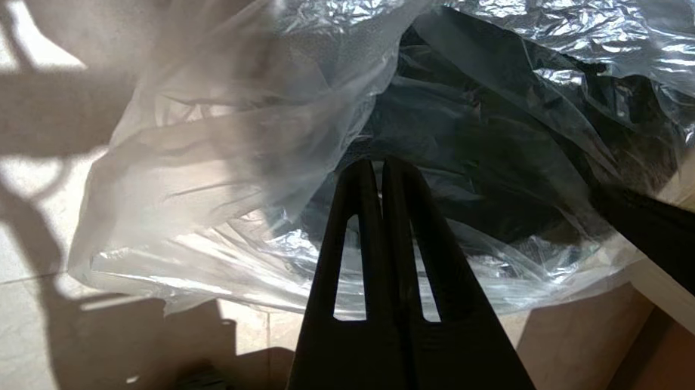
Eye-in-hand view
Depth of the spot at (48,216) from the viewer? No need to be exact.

Maybe 43 cm.

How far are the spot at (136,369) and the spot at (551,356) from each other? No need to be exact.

Looks like 77 cm.

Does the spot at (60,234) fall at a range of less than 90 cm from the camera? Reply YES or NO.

YES

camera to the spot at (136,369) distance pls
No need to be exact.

Somewhere near 57 cm.

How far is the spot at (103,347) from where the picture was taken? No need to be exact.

The depth is 53 cm.

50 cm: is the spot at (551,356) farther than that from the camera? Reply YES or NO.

YES

